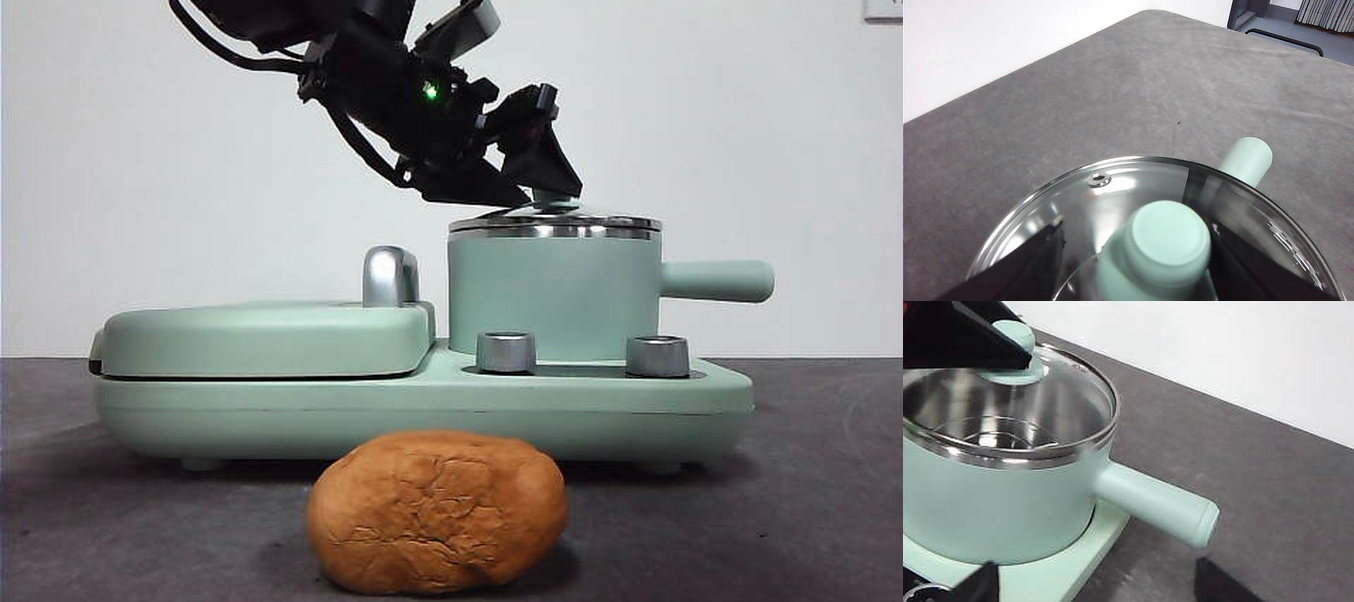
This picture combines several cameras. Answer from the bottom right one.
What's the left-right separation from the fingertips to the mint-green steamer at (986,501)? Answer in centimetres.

6.6 cm left

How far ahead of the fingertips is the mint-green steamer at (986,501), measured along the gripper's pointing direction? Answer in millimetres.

194 mm

